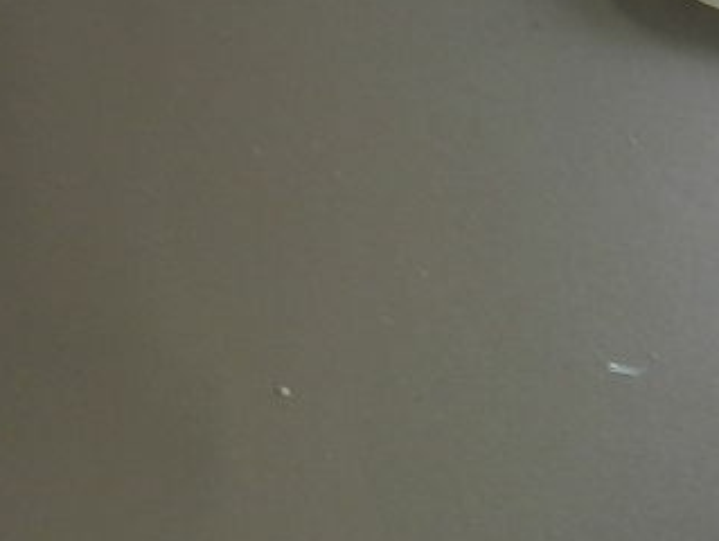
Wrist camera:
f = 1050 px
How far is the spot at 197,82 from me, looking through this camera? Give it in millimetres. 231
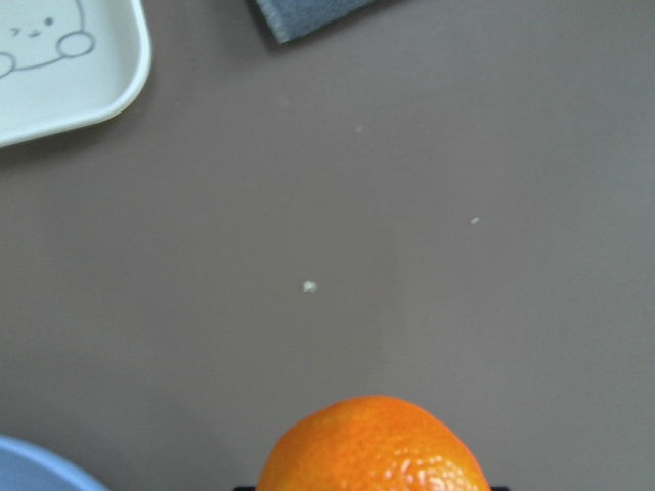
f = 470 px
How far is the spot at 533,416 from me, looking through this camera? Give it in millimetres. 222
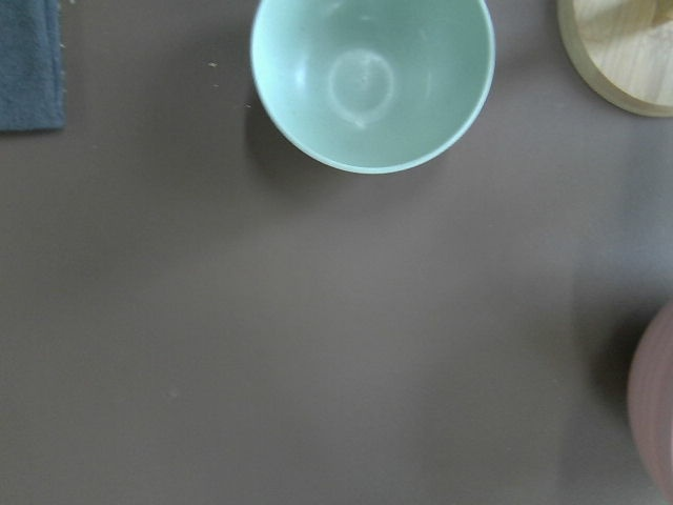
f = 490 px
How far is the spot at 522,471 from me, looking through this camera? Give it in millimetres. 338
